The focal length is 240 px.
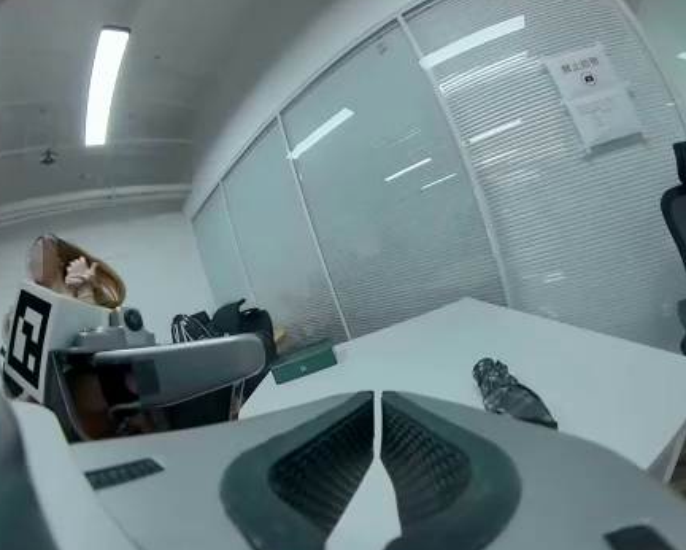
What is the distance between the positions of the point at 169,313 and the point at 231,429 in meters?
3.087

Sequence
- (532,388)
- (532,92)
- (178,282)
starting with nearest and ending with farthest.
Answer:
(532,388)
(532,92)
(178,282)

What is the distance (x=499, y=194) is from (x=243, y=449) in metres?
1.186

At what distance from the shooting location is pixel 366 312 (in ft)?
5.002

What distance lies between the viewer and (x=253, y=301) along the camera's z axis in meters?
2.285

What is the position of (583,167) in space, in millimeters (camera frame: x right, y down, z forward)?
(980, -448, 644)

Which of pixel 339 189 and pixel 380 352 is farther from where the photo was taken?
pixel 339 189

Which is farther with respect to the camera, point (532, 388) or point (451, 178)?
point (451, 178)

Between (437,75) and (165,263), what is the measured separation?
3.140 m

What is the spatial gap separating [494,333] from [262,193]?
1842 millimetres

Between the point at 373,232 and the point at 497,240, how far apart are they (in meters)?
0.669

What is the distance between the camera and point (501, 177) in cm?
87.9

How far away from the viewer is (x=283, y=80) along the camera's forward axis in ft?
4.864

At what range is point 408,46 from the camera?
3.098 feet

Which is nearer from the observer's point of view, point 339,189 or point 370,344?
point 370,344

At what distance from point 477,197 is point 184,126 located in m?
3.308

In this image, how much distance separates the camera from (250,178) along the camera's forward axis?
1.914 m

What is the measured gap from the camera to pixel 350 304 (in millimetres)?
1587

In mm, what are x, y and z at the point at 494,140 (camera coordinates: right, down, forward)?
(662, -607, 851)

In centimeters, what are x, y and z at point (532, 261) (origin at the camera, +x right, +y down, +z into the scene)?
(84.9, -5.6, 88.0)

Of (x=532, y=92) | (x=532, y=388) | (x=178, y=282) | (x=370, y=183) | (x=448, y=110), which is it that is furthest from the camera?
(x=178, y=282)

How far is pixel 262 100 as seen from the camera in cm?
164.3

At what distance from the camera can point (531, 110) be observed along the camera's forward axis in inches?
28.03
